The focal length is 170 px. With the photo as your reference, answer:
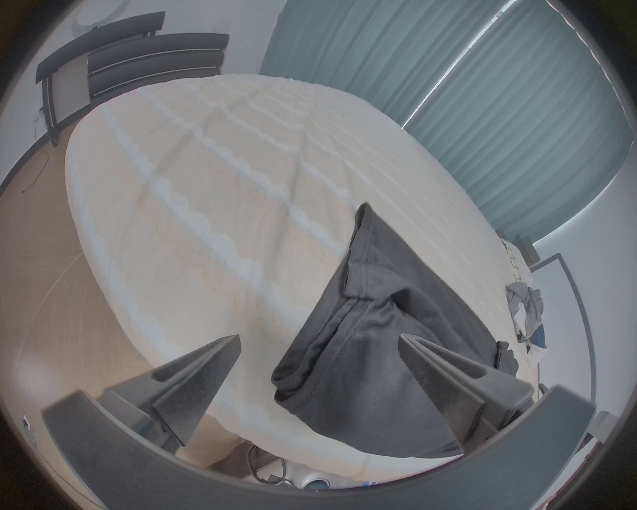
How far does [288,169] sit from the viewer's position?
0.185m

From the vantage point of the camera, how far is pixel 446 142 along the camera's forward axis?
103.3 centimetres

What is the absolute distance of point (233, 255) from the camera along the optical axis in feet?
0.385

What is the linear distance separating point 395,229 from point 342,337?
0.171 metres

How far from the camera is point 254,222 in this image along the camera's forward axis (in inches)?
5.40

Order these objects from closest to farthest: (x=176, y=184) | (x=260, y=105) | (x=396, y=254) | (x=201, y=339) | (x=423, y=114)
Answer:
(x=201, y=339) → (x=176, y=184) → (x=396, y=254) → (x=260, y=105) → (x=423, y=114)

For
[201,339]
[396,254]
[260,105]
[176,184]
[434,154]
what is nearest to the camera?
[201,339]

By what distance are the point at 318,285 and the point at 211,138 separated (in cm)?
20.7

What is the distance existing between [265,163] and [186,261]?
136 millimetres

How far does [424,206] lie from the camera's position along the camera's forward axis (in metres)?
0.330

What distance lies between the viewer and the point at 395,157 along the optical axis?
0.408 metres

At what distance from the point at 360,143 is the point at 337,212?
0.853 feet

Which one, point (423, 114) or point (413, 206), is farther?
point (423, 114)

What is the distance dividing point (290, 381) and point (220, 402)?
0.150 ft

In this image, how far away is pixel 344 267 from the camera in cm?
15.8

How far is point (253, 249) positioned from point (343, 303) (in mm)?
84

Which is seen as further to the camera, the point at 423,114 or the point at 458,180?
the point at 458,180

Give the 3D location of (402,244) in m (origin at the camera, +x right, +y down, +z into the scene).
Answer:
(0.110, -0.014, 0.209)

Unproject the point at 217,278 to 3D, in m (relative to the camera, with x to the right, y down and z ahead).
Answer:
(-0.067, 0.016, 0.105)

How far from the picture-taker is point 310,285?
13.6 centimetres

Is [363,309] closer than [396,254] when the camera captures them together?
Yes

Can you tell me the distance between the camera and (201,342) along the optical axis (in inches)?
3.28

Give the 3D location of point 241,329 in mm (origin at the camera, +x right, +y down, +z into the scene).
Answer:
(-47, 46, 97)
